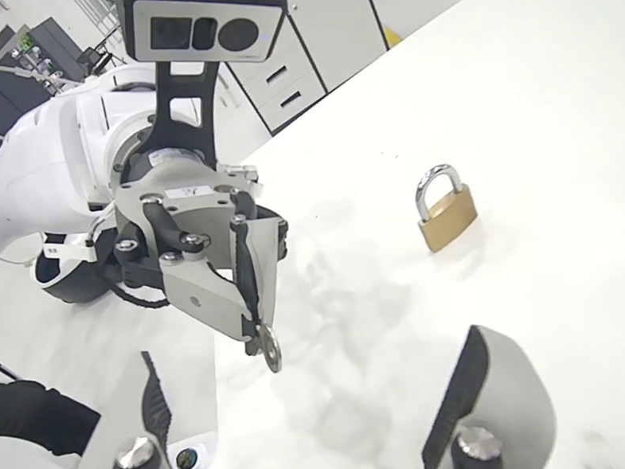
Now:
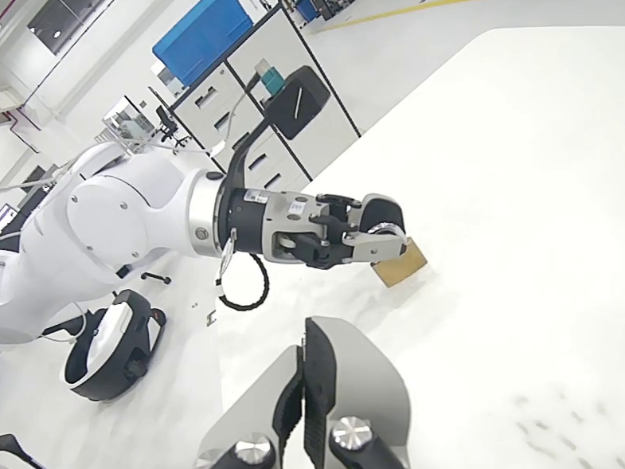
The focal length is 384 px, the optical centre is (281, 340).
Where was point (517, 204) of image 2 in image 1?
[613, 171]
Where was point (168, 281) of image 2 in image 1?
hidden
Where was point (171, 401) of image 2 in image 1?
[149, 313]
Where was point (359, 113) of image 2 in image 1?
[385, 5]
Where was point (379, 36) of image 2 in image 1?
out of view
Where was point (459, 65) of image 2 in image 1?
out of view
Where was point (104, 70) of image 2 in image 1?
out of view
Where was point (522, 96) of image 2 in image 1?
out of view
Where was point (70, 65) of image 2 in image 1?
out of view
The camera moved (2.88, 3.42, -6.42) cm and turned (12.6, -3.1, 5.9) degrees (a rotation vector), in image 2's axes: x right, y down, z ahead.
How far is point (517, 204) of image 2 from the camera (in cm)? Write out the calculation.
Same point in image 1: (613, 171)
Lens distortion: too large to triangulate
Estimated depth ≈ 32.5 cm
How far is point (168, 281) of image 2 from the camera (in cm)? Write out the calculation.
Same point in image 1: hidden, so can't triangulate
Estimated depth ≈ 317.3 cm
